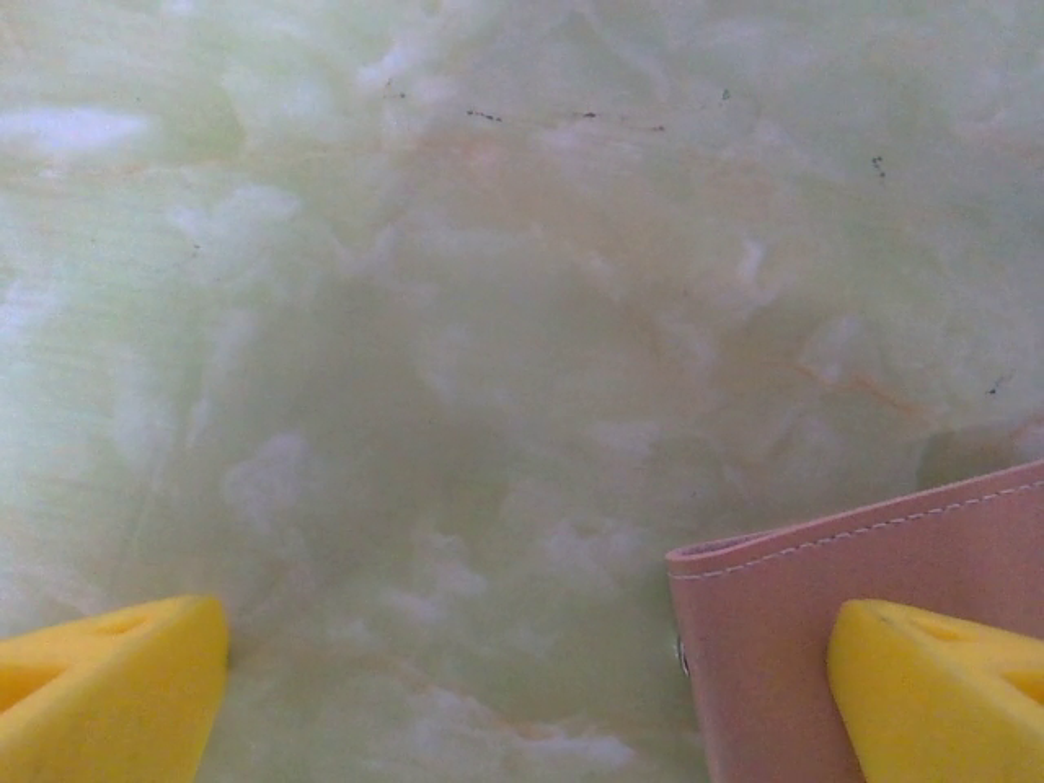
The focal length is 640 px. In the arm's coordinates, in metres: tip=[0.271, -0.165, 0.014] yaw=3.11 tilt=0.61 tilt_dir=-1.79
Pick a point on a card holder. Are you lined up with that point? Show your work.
Card holder: at (955, 550)
Going straight down, the gripper lands at: (525, 585)
Gap right in the picture ≈ 0.064 m
Gap up in the picture ≈ 0.006 m
Picture right, in the arm's axes = (cos(yaw), sin(yaw)) = (cos(3.11), sin(3.11)) = (-1.000, 0.032)
Picture up, in the arm's axes = (-sin(yaw), cos(yaw)) = (-0.032, -1.000)
Move = gap right * picture right + gap up * picture up = 0.064 * (-1.000, 0.032) + 0.006 * (-0.032, -1.000) = (-0.064, -0.004) m
Target = tip + move = (0.271, -0.165) + (-0.064, -0.004) = (0.207, -0.169) m
Length of the move = sqrt((-0.064)^2 + (-0.004)^2) = 0.064 m
Lined up (within 0.02 m)? 0.064 >= 0.02, so no
